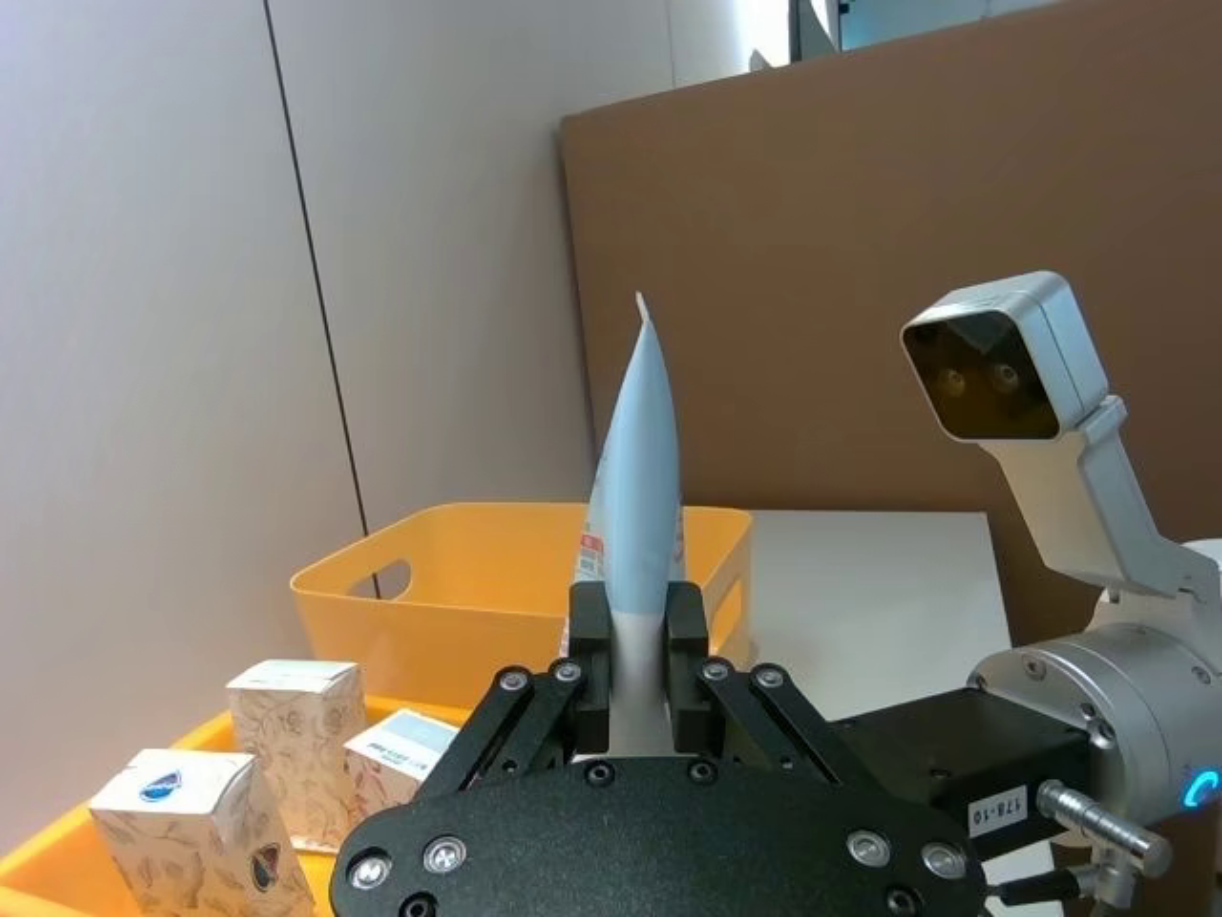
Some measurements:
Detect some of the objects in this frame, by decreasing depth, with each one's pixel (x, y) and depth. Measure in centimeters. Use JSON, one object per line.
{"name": "yellow plastic bin", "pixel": [485, 593], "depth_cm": 67.9}
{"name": "small patterned cardboard box", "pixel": [296, 717], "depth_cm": 39.8}
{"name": "small patterned cardboard box", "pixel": [386, 763], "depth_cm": 32.2}
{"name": "small patterned cardboard box", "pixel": [186, 831], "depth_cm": 31.0}

